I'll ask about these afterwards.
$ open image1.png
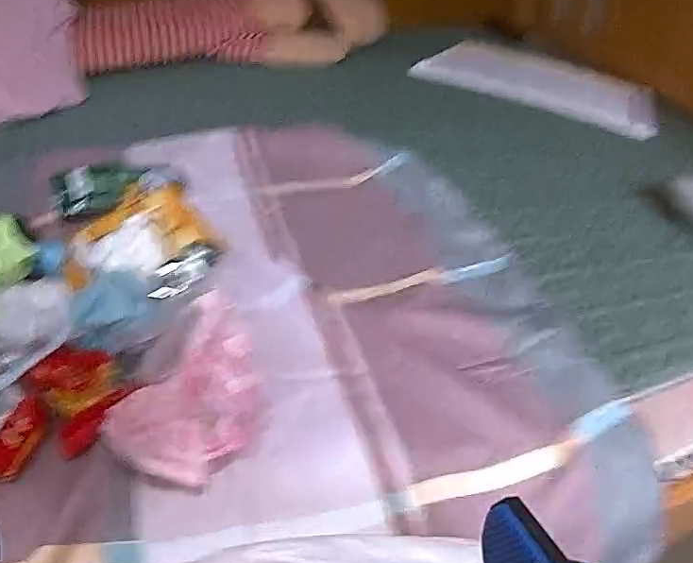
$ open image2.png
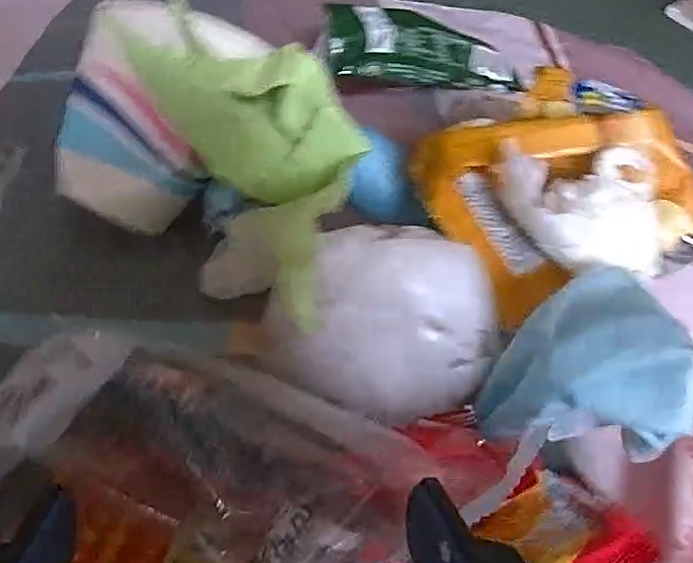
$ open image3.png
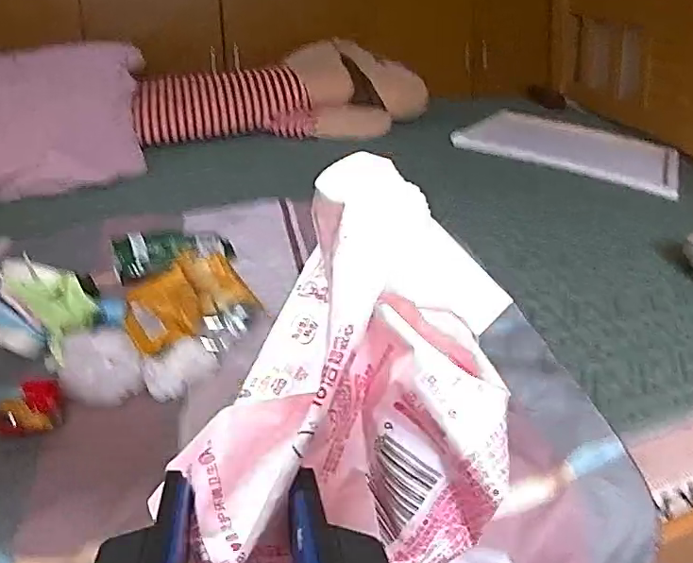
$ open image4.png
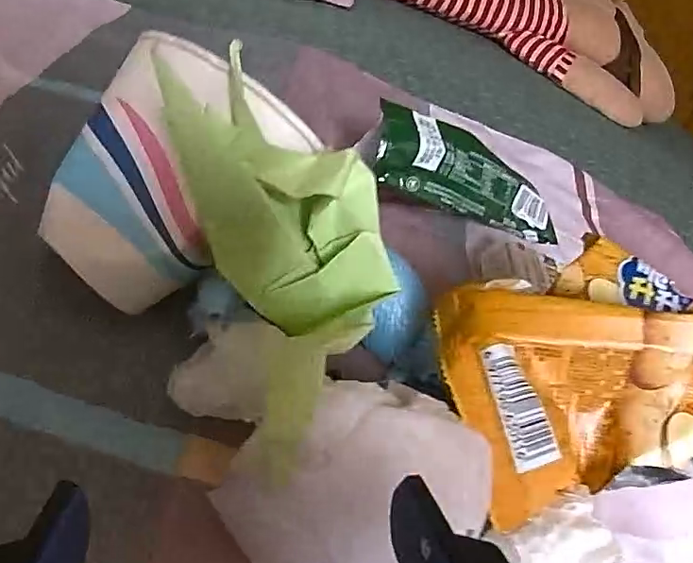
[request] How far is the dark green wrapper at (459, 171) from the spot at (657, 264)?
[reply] 25.6 centimeters
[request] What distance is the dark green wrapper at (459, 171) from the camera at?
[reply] 30.6 centimeters
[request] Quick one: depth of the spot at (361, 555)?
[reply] 12.6 centimeters
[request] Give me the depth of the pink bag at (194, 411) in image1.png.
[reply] 33.1 centimeters
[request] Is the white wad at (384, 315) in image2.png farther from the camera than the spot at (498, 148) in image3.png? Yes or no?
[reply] no
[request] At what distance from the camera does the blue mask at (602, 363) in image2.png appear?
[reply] 14.3 centimeters
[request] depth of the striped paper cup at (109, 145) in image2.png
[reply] 20.7 centimeters
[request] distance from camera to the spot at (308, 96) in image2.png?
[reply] 19.2 centimeters
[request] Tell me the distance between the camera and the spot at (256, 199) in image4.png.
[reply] 16.1 centimeters
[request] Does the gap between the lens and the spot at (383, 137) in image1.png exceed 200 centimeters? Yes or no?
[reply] no
